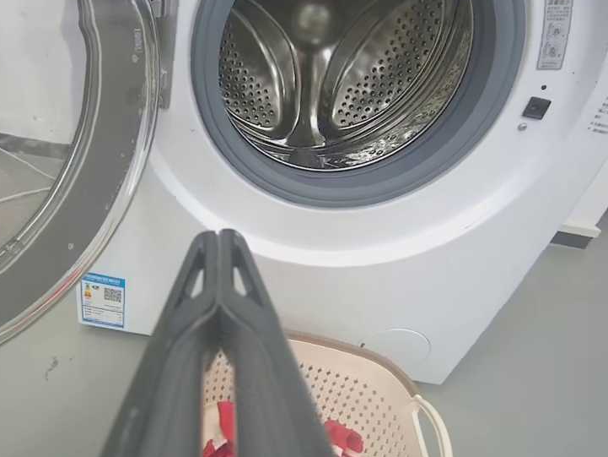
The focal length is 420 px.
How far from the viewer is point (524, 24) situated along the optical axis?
0.444 m

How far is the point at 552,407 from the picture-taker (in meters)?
0.811

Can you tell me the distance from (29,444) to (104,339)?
7.51 inches

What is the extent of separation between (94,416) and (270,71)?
671mm

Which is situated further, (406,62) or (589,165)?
(406,62)

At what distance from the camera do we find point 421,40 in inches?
31.79

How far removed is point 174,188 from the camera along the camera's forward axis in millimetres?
505

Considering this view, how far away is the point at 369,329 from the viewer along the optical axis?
654 mm

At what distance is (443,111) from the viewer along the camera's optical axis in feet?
1.706

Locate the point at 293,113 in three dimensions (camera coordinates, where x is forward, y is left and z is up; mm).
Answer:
(865, 22, 238)

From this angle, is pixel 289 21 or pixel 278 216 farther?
pixel 289 21

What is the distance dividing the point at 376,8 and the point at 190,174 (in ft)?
1.652

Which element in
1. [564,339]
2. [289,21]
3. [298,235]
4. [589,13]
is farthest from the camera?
[564,339]

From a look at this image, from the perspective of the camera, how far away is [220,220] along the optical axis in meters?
0.543

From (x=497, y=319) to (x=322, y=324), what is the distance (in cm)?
49.9

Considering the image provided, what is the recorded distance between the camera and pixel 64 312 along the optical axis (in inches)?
26.15

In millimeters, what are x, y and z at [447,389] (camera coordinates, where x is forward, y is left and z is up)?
(779, -245, -281)

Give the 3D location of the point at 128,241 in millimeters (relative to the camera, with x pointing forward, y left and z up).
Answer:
(534, 237, -18)

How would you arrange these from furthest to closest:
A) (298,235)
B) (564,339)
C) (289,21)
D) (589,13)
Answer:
(564,339) → (289,21) → (298,235) → (589,13)

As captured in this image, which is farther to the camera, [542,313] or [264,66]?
[542,313]

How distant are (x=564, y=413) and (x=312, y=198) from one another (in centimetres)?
62.9

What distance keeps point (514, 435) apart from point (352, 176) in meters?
0.522

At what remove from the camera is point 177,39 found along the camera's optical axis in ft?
1.383
